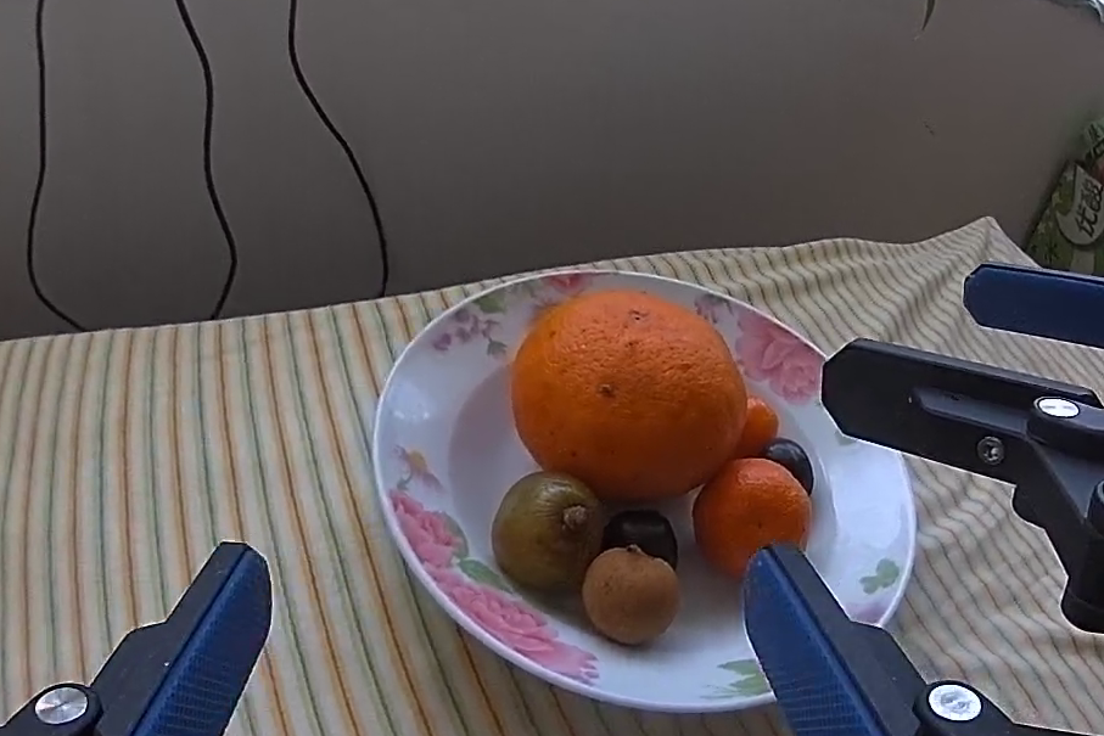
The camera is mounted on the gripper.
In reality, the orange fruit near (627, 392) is 70 millimeters wide.
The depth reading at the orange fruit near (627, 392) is 205 millimeters.
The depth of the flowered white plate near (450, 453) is 233 millimeters.
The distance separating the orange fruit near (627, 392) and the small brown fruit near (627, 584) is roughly 53 millimeters.
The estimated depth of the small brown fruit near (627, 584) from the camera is 185 millimeters.
